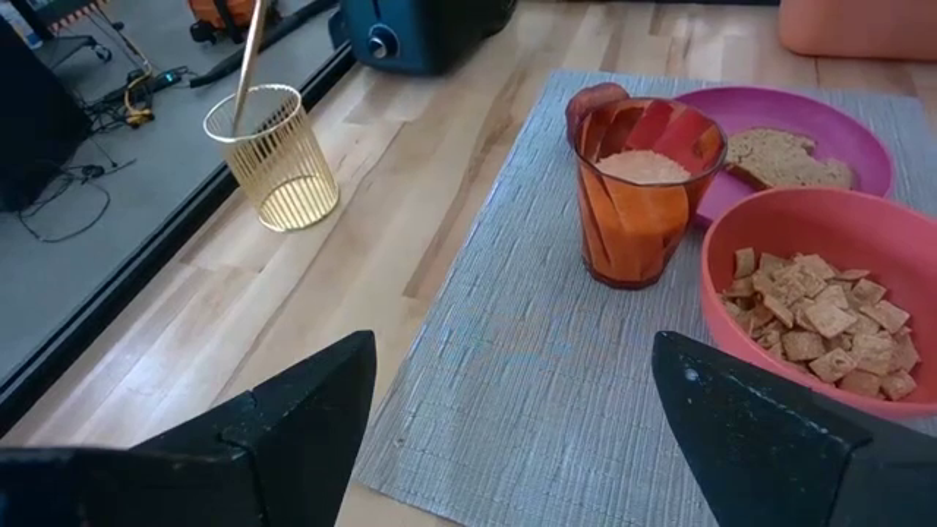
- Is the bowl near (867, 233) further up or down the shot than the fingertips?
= up
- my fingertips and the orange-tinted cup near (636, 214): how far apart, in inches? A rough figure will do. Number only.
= 8
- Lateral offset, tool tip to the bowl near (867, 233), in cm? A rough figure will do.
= right by 24
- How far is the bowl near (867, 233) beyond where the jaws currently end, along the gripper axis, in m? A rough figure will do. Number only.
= 0.19
